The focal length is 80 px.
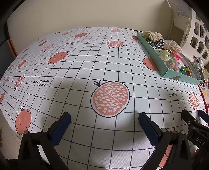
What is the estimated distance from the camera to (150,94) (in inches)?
5.26

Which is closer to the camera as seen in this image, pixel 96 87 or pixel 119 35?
pixel 96 87

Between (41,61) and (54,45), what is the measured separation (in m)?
0.14

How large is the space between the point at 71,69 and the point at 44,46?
349 millimetres

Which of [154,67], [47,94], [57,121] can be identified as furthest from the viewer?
[154,67]

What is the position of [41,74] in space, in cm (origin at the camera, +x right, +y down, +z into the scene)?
(-17.3, -4.1, 16.8)

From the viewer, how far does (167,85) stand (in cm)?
14.6

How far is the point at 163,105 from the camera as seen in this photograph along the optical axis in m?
0.12

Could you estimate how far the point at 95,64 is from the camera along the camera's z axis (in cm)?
18.1

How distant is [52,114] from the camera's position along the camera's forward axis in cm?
11.2

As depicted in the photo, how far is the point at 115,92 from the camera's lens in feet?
0.45

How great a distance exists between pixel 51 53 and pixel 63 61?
0.11 m

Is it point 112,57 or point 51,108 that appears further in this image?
point 112,57

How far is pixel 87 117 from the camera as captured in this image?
11.2 centimetres

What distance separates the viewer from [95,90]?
0.14m

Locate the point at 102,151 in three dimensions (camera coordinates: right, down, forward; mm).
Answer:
(-3, 82, 84)

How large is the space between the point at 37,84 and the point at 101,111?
6.72 inches

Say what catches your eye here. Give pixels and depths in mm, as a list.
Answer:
- shallow teal box (155, 55): 178 mm
- tablecloth (81, 68): 174 mm
